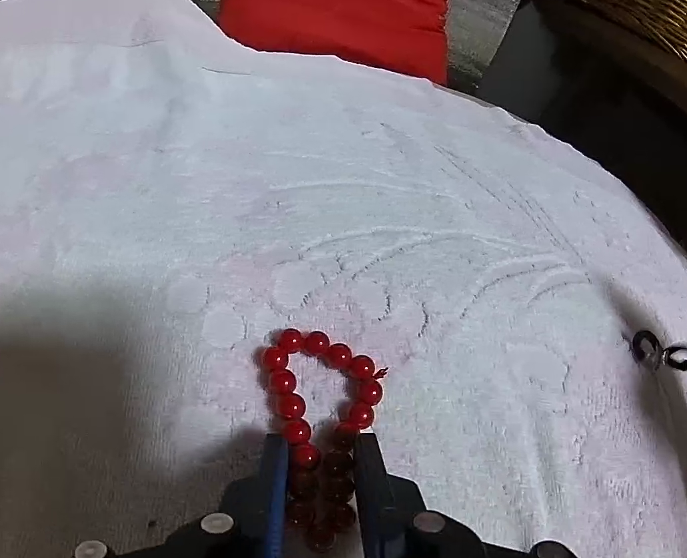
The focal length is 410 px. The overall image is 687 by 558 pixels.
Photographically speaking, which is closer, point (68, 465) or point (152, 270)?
point (68, 465)

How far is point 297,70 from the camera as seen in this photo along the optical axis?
1.246 ft

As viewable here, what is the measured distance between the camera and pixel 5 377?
0.104 m

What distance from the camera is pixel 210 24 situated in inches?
16.37

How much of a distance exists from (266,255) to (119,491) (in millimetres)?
110

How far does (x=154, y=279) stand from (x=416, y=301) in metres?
0.110

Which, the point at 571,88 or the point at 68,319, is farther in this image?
the point at 571,88

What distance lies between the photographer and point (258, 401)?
128 mm

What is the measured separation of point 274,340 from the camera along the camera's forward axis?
145 mm

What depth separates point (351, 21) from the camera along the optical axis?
1.846 feet

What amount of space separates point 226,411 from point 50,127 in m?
0.250

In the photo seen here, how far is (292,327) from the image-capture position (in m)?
0.150

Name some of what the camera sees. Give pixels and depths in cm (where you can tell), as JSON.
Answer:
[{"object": "pale pink embossed towel", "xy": [248, 184], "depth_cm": 20.7}, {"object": "red bead bracelet", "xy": [316, 397]}, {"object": "wicker basket", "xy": [669, 10]}]

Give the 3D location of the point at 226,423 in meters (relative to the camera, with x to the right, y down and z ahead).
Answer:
(-0.037, 0.045, 0.120)

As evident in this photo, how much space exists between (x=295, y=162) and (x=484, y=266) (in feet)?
0.401

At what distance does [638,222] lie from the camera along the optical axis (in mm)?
413

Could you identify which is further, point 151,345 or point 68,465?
point 151,345

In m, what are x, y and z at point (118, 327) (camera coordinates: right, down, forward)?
(-0.081, 0.015, 0.131)
